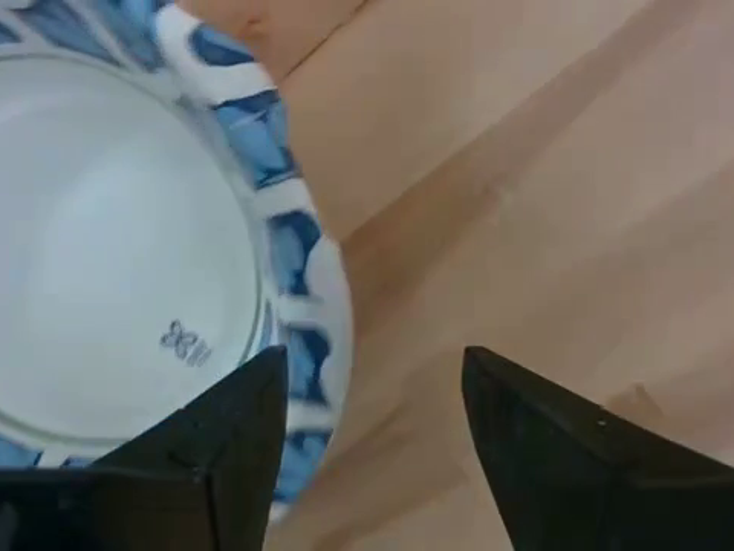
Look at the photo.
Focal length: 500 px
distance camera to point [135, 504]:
4 centimeters
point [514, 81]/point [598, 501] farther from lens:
point [514, 81]
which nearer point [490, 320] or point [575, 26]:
point [575, 26]
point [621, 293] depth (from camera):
14 centimeters
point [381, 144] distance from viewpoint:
14 centimeters
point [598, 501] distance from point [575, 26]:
11 centimeters
